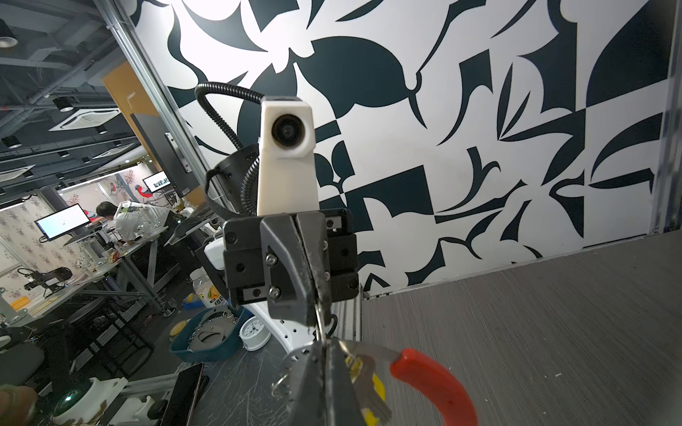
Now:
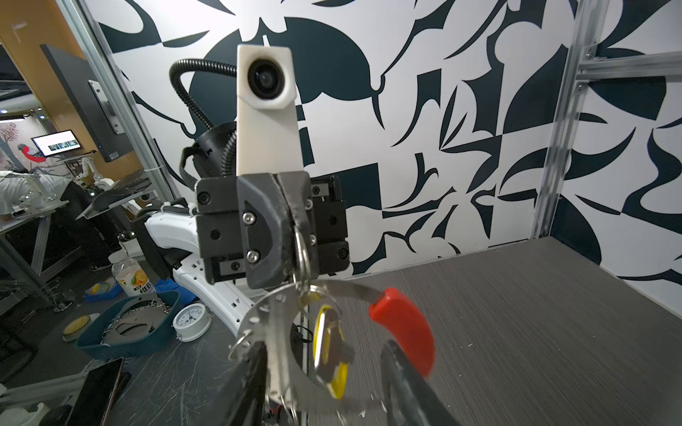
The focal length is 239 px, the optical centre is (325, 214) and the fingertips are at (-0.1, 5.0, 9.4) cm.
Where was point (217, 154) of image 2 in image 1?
[237, 179]
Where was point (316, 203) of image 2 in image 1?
[330, 239]
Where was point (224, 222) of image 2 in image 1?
[248, 256]
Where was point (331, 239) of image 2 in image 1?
[343, 269]
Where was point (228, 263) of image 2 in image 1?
[250, 290]
